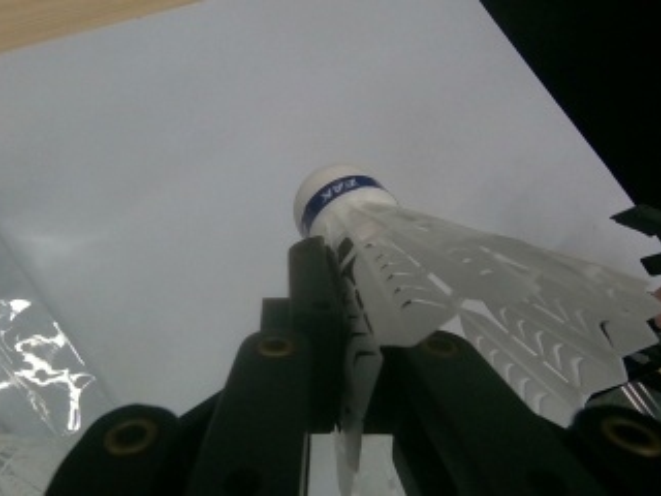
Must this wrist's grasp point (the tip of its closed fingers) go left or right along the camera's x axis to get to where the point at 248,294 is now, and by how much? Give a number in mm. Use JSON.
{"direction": "left", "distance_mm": 60}

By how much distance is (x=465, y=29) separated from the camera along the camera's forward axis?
21.12 inches

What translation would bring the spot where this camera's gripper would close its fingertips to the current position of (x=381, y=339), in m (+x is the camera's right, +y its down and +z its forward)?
(0.010, 0.010, -0.031)

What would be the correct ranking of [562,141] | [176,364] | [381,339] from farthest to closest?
[562,141] > [176,364] > [381,339]

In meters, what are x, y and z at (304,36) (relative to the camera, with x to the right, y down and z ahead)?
(-0.026, -0.204, 0.429)

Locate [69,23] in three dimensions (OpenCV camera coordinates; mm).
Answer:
(-209, -180, 335)

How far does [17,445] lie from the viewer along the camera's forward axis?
0.213 m

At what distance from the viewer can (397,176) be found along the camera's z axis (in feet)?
1.389

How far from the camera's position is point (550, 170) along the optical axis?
20.37 inches

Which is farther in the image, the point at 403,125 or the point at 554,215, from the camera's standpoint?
the point at 554,215

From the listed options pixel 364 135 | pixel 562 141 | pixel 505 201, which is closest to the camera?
pixel 364 135

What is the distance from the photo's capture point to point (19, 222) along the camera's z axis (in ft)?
0.899

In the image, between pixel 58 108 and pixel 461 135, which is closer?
pixel 58 108

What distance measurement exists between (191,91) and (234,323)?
19.3 centimetres

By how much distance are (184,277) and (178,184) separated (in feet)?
0.238

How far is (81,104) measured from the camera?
12.40 inches

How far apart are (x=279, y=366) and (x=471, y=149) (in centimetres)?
45.2

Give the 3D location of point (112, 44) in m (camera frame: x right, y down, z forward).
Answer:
(-0.175, -0.163, 0.341)

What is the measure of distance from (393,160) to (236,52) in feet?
0.567

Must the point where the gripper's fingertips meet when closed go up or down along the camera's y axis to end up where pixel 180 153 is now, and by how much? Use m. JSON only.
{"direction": "up", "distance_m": 0.080}

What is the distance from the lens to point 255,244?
34.2cm

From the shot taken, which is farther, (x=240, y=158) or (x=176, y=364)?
(x=240, y=158)

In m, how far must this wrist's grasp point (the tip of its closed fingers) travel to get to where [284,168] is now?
0.273

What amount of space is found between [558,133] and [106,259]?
0.508m

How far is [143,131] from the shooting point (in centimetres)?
33.0

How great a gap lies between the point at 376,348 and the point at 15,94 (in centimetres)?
34.3

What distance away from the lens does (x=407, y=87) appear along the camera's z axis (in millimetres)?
466
